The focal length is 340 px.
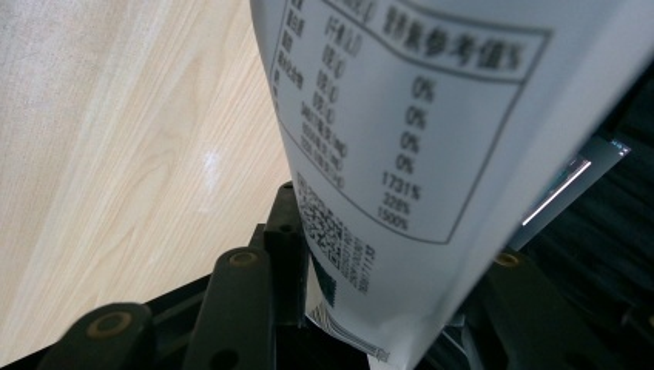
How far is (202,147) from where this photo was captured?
278mm

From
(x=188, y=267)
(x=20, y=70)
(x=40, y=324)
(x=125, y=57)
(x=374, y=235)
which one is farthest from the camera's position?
(x=188, y=267)

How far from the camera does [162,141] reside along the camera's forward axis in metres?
0.239

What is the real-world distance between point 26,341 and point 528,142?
1.260 ft

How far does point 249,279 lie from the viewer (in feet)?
0.214

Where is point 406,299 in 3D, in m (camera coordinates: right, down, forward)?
(0.017, 0.024, 0.070)

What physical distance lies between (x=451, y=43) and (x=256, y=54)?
23.9 cm

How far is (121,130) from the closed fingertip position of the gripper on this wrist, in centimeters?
17.1

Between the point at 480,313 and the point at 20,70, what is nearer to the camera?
the point at 480,313

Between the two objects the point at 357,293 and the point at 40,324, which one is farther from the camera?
the point at 40,324

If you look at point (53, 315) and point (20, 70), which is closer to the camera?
point (20, 70)

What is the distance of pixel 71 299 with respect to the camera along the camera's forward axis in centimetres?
28.3

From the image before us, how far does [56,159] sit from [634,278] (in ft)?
8.822

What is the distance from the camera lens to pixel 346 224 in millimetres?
65

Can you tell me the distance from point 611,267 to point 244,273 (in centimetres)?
259.8

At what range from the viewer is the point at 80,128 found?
0.187 metres

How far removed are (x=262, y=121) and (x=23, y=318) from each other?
0.245m

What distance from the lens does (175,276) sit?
399 mm

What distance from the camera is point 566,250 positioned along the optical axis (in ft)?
6.416

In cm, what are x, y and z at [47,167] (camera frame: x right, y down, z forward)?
(-15.8, -1.0, 18.8)

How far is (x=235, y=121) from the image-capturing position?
0.288m

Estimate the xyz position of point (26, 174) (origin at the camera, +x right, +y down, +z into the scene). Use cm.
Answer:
(-16.4, -0.5, 18.2)

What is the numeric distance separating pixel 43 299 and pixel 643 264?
8.727 feet

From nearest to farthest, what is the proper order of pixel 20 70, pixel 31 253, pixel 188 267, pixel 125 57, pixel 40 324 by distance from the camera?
pixel 20 70 → pixel 125 57 → pixel 31 253 → pixel 40 324 → pixel 188 267

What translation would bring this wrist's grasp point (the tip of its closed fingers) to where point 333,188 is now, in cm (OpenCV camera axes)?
(-0.7, -0.6, -5.0)

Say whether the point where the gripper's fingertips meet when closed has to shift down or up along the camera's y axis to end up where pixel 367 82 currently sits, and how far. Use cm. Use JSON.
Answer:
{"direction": "up", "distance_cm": 2.1}

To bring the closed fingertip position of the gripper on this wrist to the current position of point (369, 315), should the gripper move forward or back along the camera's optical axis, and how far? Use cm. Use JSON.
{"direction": "back", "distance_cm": 3.2}
